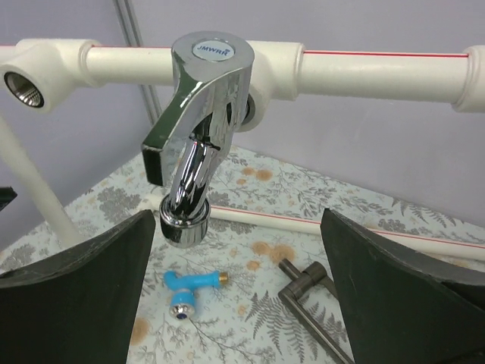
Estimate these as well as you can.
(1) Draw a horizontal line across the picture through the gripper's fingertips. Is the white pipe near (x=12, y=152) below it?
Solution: nope
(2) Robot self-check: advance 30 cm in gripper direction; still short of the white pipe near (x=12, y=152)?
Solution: nope
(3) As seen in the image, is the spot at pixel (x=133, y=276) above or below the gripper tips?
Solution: below
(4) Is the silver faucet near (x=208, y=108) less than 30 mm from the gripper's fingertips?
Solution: nope
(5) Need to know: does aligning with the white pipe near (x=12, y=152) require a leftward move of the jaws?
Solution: yep
